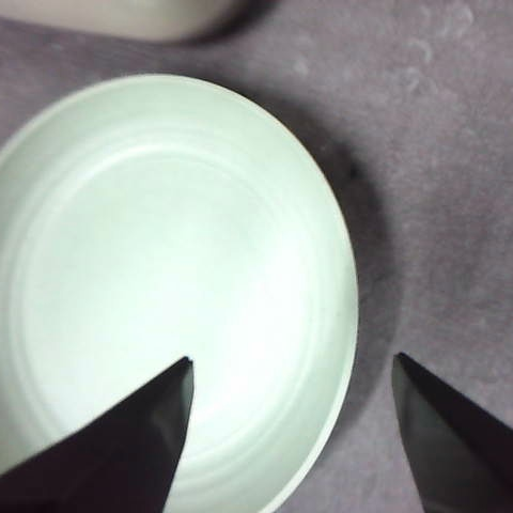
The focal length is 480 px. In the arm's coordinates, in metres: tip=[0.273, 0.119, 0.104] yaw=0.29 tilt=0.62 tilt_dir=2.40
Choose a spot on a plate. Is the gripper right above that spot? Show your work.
Plate: at (152, 224)
Spot straight below the gripper: (345, 358)
Error right in the picture ≈ -0.096 m
Error up in the picture ≈ 0.059 m
Picture right, in the arm's axes = (cos(yaw), sin(yaw)) = (cos(0.29), sin(0.29)) = (0.958, 0.286)
Picture up, in the arm's axes = (-sin(yaw), cos(yaw)) = (-0.286, 0.958)
Move = error right × picture right + error up × picture up = -0.096 × (0.958, 0.286) + 0.059 × (-0.286, 0.958) = (-0.109, 0.029) m
Goal = tip + move = (0.273, 0.119) + (-0.109, 0.029) = (0.164, 0.148) m
Distance to move = √((-0.109)² + 0.029²) = 0.113 m
Lined up (within 0.02 m)? 0.113 ≥ 0.02, so no
